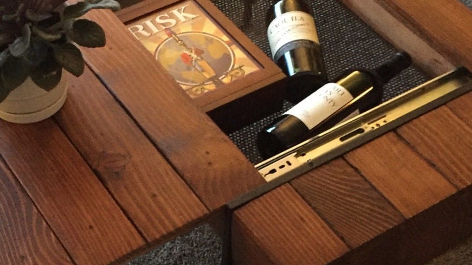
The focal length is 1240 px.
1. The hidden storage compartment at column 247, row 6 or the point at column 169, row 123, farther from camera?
hidden storage compartment at column 247, row 6
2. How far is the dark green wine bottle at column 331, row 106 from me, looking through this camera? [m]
1.93
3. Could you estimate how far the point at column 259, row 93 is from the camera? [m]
1.98
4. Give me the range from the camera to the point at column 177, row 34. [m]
2.07
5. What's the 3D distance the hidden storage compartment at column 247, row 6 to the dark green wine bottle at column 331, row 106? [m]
0.36
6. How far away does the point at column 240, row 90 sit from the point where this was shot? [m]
1.97
